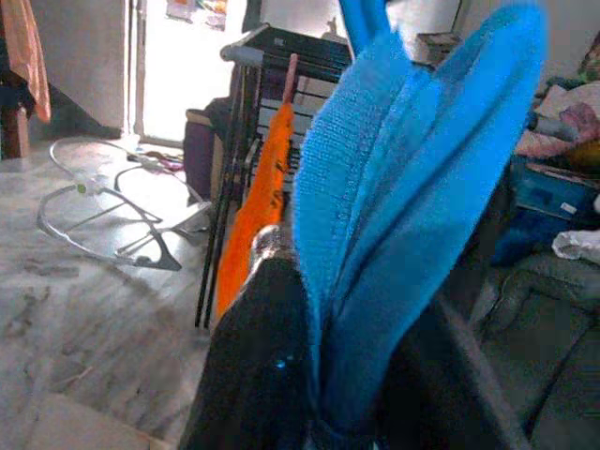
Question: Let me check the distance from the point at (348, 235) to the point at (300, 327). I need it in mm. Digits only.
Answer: 17

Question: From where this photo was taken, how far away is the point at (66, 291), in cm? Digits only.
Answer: 120.0

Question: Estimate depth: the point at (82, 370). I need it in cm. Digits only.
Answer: 95.5

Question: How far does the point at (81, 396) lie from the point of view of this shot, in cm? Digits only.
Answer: 89.7

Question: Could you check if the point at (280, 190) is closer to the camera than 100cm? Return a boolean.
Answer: True

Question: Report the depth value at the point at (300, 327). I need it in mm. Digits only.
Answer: 58

